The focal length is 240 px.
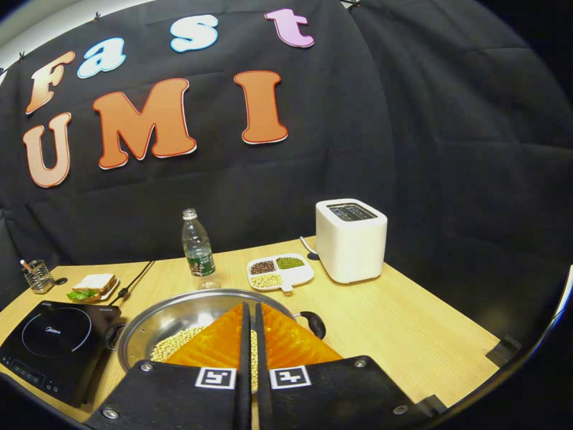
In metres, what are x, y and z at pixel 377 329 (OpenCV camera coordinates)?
(0.165, 0.221, 0.327)

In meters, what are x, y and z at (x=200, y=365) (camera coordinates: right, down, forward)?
(-0.032, 0.074, 0.072)

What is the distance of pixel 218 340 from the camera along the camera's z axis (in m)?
0.096

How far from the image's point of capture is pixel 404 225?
0.842m

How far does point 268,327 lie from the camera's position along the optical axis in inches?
4.48

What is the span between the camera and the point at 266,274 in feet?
1.700

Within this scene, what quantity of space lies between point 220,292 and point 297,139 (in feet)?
1.934

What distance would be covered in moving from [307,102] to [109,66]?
74.4 centimetres

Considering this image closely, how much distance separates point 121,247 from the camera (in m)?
0.638

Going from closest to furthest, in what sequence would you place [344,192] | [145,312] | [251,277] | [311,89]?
[145,312] → [251,277] → [311,89] → [344,192]

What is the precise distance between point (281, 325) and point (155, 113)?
73.5cm

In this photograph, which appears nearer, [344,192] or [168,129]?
[168,129]

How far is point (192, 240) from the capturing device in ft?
1.430

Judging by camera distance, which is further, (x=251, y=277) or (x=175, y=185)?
(x=175, y=185)

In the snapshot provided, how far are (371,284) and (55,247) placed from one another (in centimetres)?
107.9

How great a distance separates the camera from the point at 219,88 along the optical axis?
0.604 meters

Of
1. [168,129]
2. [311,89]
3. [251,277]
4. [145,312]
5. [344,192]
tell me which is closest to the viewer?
[145,312]

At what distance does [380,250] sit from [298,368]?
418mm

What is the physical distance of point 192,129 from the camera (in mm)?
616

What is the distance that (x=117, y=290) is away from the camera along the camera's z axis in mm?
445

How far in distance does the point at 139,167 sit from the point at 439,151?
1021mm

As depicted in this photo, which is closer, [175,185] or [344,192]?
[175,185]

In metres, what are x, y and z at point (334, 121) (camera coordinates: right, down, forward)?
(0.182, -0.370, 0.747)
